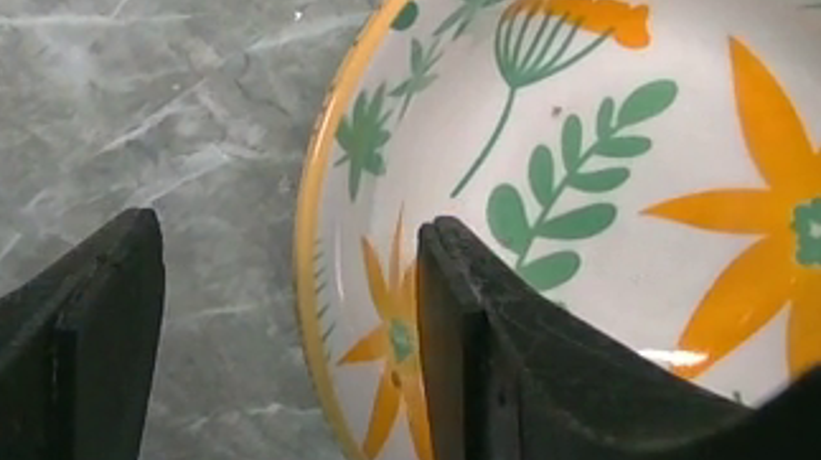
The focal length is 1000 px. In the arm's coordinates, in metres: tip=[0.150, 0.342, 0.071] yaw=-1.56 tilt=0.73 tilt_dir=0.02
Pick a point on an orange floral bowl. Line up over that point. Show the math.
Orange floral bowl: at (728, 80)
Where the gripper would land: (305, 222)
Error right in the image ≈ 0.077 m
Error up in the image ≈ 0.016 m
Image right, in the arm's axes = (cos(yaw), sin(yaw)) = (cos(-1.56), sin(-1.56)) = (0.011, -1.000)
Image up, in the arm's axes = (-sin(yaw), cos(yaw)) = (1.000, 0.011)
Move = error right × image right + error up × image up = 0.077 × (0.011, -1.000) + 0.016 × (1.000, 0.011) = (0.017, -0.077) m
Goal = tip + move = (0.150, 0.342) + (0.017, -0.077) = (0.167, 0.265) m
Distance to move = √(0.017² + (-0.077)²) = 0.079 m
Already lined up (within 0.02 m)? 0.079 ≥ 0.02, so no
